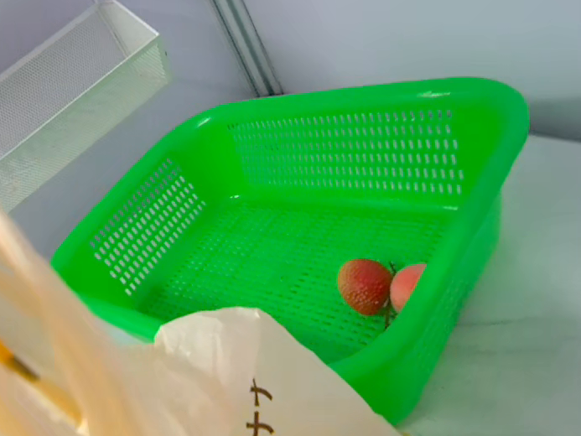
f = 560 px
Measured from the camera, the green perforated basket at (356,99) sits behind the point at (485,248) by 8.8 cm.
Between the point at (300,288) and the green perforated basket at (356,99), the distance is 15.7 cm.
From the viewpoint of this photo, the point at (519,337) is 38.5 cm away.
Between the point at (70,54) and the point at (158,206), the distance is 21.6 cm.
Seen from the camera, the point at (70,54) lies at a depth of 63.8 cm.
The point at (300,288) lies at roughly 48.7 cm from the camera.
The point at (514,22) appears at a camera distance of 49.5 cm.
